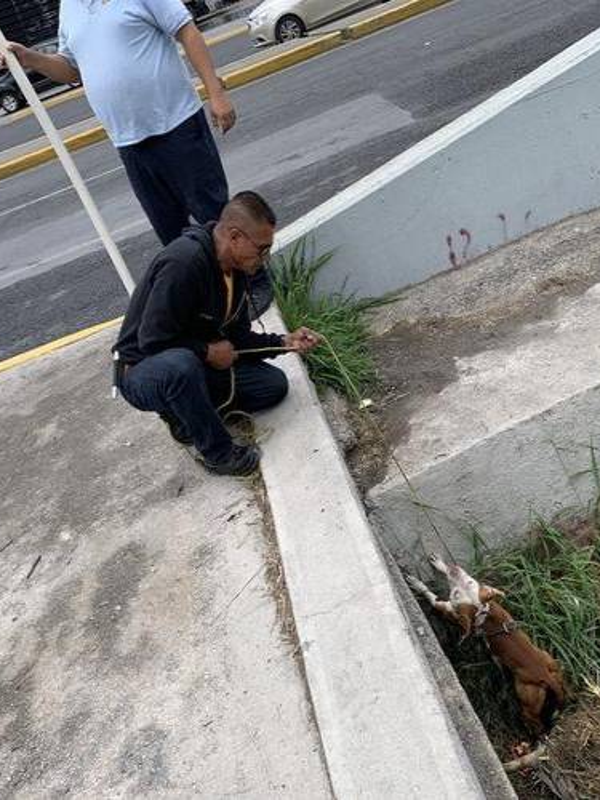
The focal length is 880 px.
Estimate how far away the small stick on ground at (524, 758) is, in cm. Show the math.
Edge pixels: (504, 770), (546, 751)
Actual span ~ 13.4 cm
Span in pixels = sqrt((546 - 504)**2 + (770 - 751)**2) = 46 px
Depth = focal length * actual span / span in pixels = 880 * 13.4 / 46 = 256.3 cm
